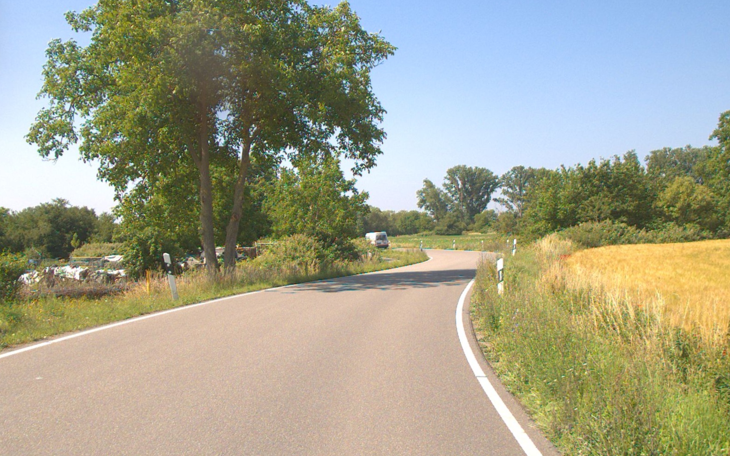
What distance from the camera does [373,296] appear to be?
18.6 m

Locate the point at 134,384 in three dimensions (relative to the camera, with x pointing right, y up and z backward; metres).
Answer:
(-2.29, -1.48, -7.42)

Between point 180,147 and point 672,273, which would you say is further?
point 180,147

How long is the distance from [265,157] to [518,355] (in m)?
21.3

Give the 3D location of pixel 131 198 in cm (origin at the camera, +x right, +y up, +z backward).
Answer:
(-853, 101, -2720)

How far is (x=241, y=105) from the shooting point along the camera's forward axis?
31.4 meters

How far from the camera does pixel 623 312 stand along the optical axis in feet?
43.0

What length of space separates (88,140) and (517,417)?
20823 millimetres

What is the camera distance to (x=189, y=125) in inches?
1002

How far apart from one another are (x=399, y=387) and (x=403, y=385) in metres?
0.08

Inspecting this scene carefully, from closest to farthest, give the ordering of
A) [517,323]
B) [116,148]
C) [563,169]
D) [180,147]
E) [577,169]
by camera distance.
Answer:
[517,323] → [116,148] → [180,147] → [563,169] → [577,169]

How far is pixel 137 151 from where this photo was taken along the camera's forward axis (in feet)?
86.1

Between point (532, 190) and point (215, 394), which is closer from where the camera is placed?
point (215, 394)

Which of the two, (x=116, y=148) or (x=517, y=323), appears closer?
(x=517, y=323)

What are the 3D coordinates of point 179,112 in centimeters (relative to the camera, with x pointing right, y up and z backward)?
(-632, 377, -2550)

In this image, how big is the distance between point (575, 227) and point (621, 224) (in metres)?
3.82

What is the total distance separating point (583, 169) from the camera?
63.2m

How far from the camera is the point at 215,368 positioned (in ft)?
27.9

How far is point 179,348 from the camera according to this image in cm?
989

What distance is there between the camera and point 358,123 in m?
27.4

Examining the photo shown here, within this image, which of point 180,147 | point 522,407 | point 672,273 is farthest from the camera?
point 180,147

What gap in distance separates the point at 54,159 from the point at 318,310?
14439 mm

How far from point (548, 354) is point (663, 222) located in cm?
5731
